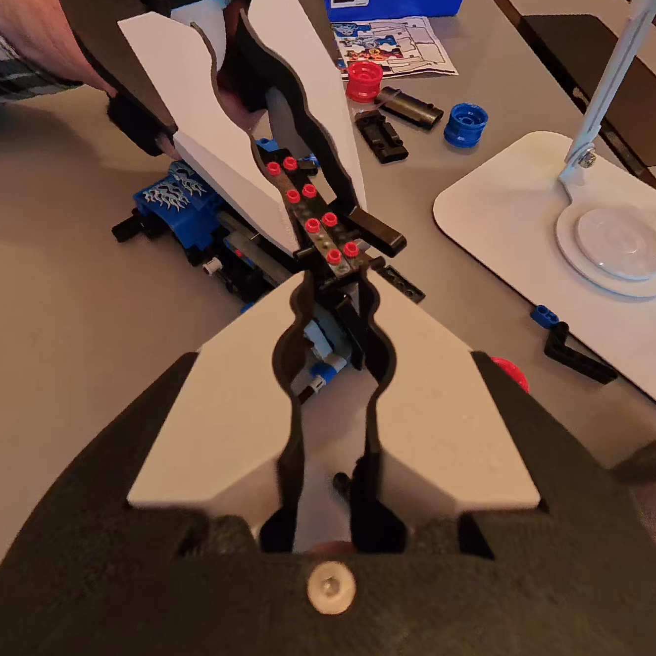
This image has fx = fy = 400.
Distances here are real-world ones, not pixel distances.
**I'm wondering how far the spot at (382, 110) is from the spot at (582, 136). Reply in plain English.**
The distance is about 16.0cm.

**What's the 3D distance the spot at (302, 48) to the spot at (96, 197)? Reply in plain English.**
It's about 19.4cm.

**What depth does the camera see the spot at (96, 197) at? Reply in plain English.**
The spot at (96, 197) sits about 27.8cm away.

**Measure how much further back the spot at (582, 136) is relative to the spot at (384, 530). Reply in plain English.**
By about 8.9cm.

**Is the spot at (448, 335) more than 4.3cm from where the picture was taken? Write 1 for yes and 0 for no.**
1

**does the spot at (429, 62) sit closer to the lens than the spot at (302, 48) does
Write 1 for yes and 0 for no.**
0

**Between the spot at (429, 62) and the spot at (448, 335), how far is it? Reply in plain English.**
Close to 39.4cm.

